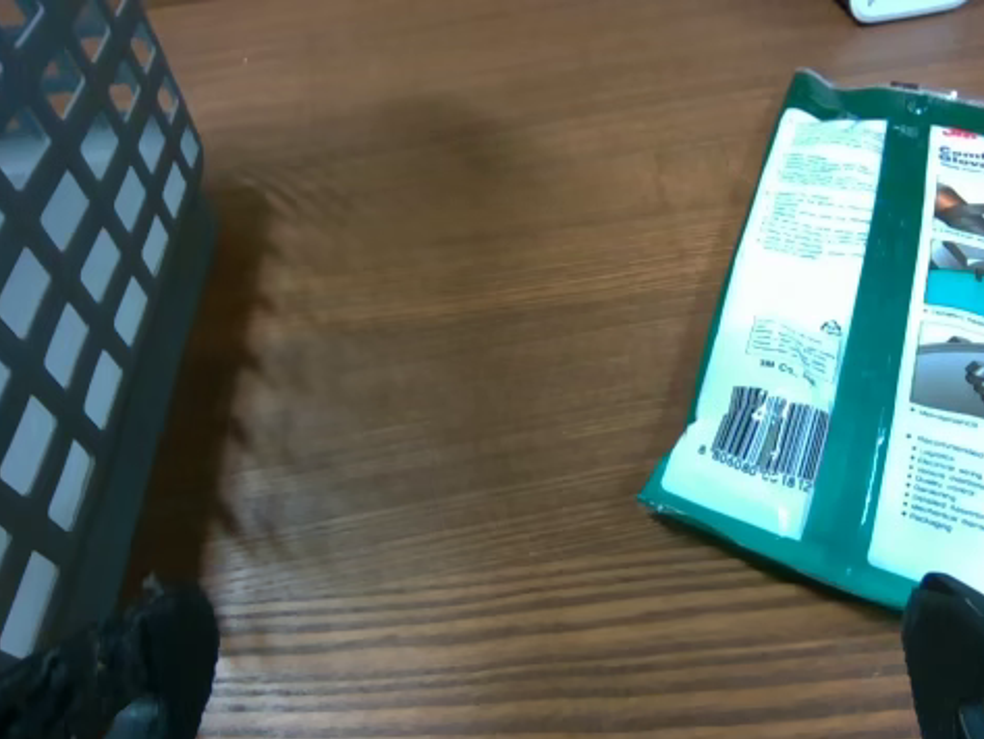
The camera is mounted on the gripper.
State whether the large green packet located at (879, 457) appears left or right of the gripper.
Answer:
Right
8 inches forward along the gripper axis — would that still leave it short of the large green packet?
Answer:
No
